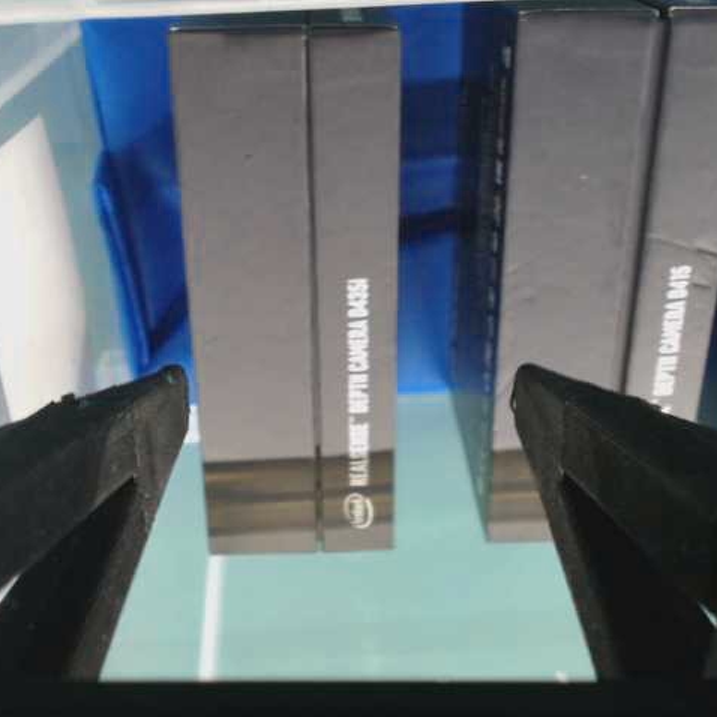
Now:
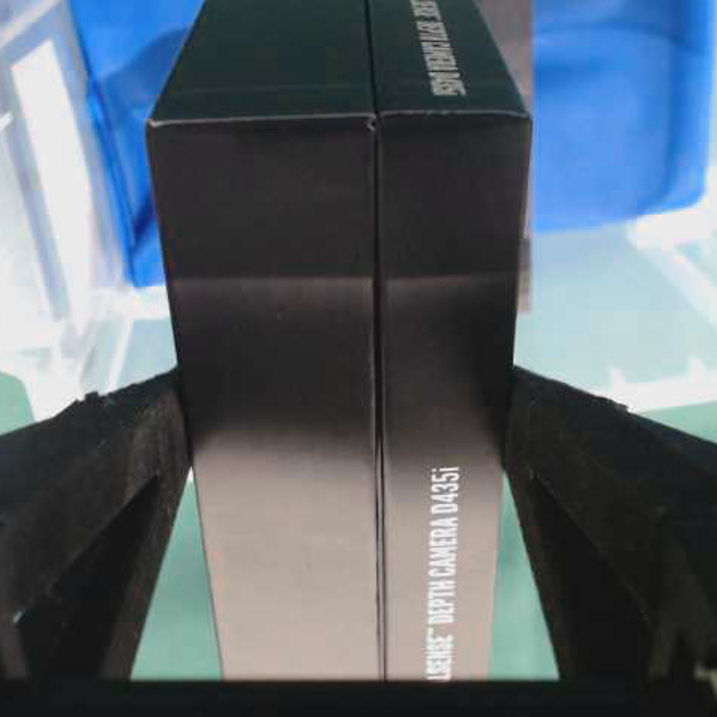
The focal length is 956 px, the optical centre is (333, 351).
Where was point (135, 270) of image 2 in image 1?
hidden
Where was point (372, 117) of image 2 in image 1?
moved
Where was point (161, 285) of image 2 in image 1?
hidden
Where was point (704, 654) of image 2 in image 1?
on the gripper
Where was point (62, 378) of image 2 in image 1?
hidden
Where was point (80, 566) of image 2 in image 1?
on the gripper
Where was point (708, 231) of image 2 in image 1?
out of view
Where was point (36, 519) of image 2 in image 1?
on the gripper
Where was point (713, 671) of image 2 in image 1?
on the gripper
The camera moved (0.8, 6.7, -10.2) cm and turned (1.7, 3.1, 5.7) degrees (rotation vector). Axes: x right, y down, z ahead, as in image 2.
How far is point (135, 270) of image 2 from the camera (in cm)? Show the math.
Match in image 1: hidden, so can't triangulate
Estimated depth ≈ 43.3 cm
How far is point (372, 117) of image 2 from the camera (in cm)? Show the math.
Match in image 1: it moved, so can't triangulate
Estimated depth ≈ 12.7 cm
